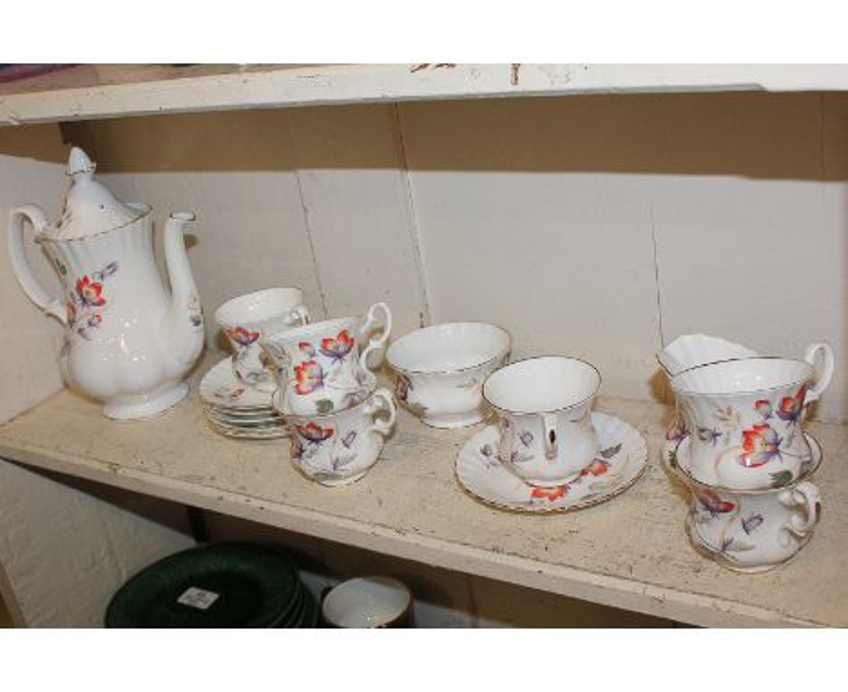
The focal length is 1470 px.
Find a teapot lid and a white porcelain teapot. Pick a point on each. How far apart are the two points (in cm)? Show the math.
Teapot lid: at (89, 203), depth ≈ 118.9 cm
White porcelain teapot: at (113, 296), depth ≈ 121.1 cm
Difference in the image plane ≈ 7.5 cm
Depth difference = 121.1 - 118.9 = 2.2 cm
Distance = sqrt(difference in the image plane^2 + depth difference^2) = sqrt(7.5^2 + 2.2^2) = 7.8 cm
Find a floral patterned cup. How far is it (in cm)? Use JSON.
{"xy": [751, 417], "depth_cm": 94.8}
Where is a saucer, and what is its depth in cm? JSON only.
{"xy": [562, 497], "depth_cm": 104.7}
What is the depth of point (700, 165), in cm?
105.1
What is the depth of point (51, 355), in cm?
133.1
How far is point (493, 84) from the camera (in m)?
0.907
